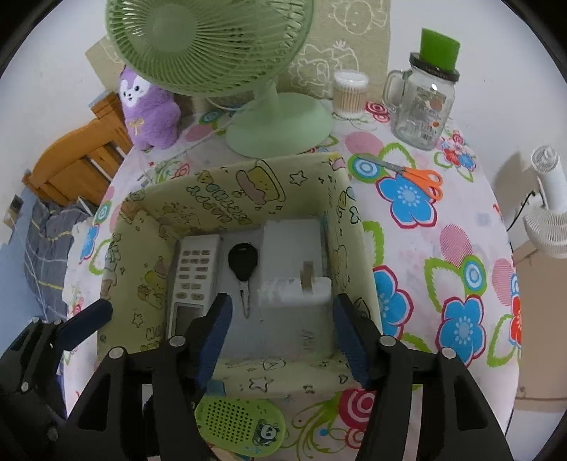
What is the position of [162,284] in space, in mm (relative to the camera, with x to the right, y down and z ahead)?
(-124, 43, 200)

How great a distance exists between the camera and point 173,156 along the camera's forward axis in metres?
0.331

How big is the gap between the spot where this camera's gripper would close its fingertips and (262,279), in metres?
0.051

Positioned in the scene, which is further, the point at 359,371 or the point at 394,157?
the point at 394,157

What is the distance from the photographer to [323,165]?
0.505ft

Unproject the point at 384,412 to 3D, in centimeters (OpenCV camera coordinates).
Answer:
(2.8, 4.7, 4.1)

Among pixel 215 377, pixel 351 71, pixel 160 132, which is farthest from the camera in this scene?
pixel 160 132

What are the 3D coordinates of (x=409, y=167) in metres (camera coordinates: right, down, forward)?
(0.173, -0.102, 0.249)

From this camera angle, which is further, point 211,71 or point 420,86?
point 420,86

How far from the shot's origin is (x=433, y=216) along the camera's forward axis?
217mm

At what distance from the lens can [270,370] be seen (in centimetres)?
11.1

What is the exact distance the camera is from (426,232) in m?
0.211

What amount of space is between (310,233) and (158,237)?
153 mm

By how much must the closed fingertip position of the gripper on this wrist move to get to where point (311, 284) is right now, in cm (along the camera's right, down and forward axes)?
(2.2, -0.4, 3.8)

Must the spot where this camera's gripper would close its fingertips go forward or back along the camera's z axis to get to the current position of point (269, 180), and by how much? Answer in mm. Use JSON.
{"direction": "forward", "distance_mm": 35}

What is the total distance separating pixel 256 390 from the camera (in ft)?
0.298

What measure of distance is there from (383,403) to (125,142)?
24.72 inches

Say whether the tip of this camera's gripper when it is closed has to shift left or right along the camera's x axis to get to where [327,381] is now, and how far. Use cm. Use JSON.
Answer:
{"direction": "right", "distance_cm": 2.1}

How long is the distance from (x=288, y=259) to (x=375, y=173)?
17.1 cm

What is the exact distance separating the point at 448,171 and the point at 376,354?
0.311 meters

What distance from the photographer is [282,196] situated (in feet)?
0.590

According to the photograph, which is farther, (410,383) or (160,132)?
(160,132)

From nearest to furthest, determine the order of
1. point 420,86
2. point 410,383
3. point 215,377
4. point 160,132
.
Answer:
1. point 410,383
2. point 215,377
3. point 420,86
4. point 160,132

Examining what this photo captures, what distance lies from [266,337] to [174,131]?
0.382 meters

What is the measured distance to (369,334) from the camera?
79 millimetres

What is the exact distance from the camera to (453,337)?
0.158 metres

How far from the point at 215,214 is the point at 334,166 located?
0.370ft
